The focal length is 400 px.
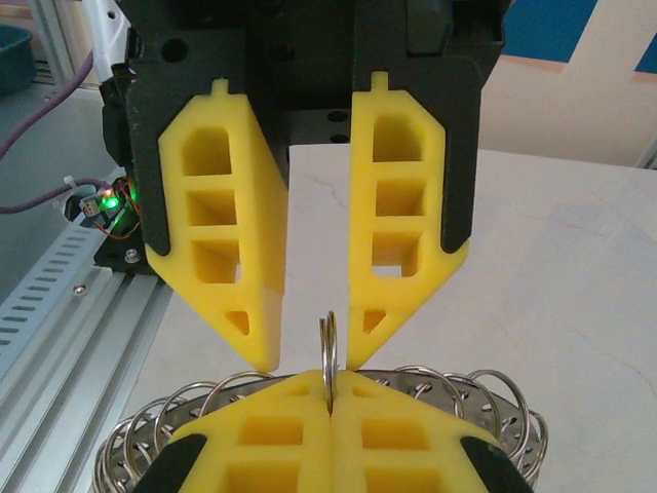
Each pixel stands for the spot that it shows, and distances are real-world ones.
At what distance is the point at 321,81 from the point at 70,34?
692 mm

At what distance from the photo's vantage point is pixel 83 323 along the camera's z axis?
31.7 cm

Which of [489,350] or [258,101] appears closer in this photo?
[258,101]

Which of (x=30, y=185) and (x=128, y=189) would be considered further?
(x=30, y=185)

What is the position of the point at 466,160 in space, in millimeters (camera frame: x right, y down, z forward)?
(29, -18, 84)

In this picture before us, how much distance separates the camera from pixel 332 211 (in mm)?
469

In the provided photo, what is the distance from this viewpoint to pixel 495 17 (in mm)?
106

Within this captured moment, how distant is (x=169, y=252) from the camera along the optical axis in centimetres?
9.0

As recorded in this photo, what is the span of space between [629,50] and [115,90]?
0.711 metres

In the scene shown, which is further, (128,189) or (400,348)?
(128,189)

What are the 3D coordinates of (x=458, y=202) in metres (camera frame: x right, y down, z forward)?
(0.028, -0.009, 0.085)

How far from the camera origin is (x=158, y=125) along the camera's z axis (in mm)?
86

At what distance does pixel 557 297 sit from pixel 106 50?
1.516 feet

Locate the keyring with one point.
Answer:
(490,402)

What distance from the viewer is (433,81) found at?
82 mm

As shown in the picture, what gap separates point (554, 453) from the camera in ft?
0.919

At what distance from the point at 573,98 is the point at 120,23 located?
0.664 meters

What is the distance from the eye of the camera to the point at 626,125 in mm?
681
